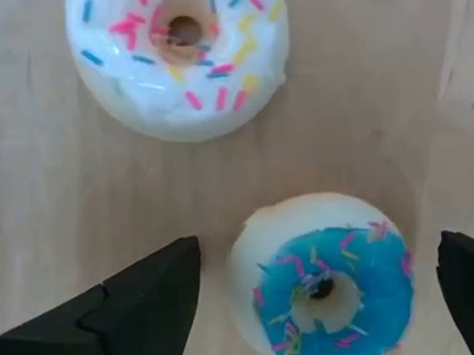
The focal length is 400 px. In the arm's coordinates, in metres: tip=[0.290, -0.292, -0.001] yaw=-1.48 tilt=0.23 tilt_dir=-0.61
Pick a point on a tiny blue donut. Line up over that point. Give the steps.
Tiny blue donut: pixel (321, 289)
Where the gripper would land: (315, 243)
Offset right in the image: about 0.000 m
Offset up in the image: about -0.009 m
Image right, in the arm's axes = (cos(yaw), sin(yaw)) = (cos(-1.48), sin(-1.48)) = (0.091, -0.996)
Image up, in the arm's axes = (-sin(yaw), cos(yaw)) = (0.996, 0.091)
Move = offset right * image right + offset up * image up = 0.000 * (0.091, -0.996) + (-0.009) * (0.996, 0.091) = (-0.009, -0.001) m
Target = tip + move = (0.290, -0.292) + (-0.009, -0.001) = (0.281, -0.293) m
Length of the move = sqrt((-0.009)^2 + (-0.001)^2) = 0.009 m
Already lined up (within 0.02 m)? 0.009 < 0.02, so yes
